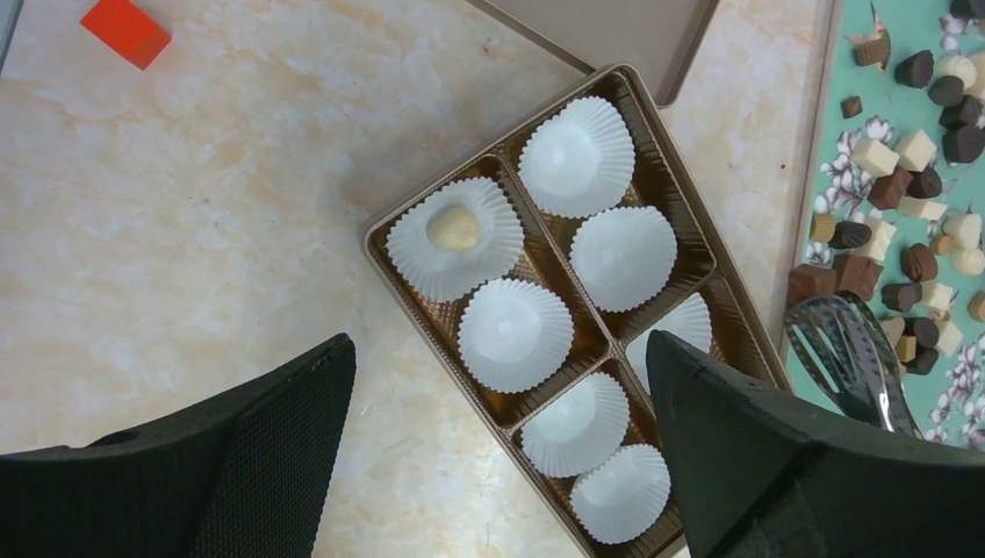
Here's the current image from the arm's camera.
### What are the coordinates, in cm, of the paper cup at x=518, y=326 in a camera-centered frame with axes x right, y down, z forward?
(1.2, 3.2, 34.3)

